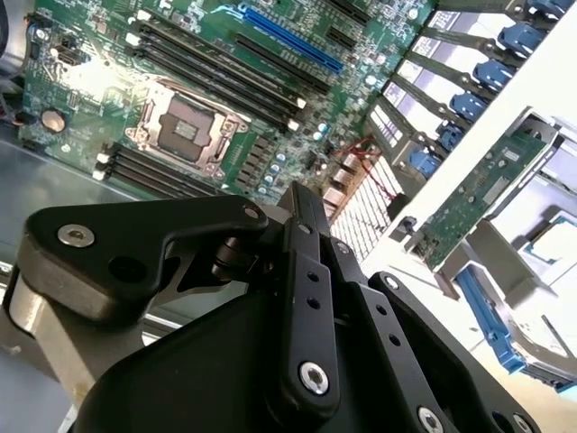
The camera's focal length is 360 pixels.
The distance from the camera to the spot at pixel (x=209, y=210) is 4.0 inches.
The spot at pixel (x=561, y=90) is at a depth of 13.3 inches.
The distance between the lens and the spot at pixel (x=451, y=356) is 3.6 inches.
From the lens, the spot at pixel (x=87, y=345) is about 2.5 inches away.
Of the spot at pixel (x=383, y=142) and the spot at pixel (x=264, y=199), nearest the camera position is the spot at pixel (x=383, y=142).
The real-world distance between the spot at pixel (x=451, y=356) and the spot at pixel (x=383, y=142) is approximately 7.9 inches.
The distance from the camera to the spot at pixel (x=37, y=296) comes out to 2.6 inches.
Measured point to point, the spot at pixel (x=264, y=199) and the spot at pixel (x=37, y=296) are 12.3 inches apart.
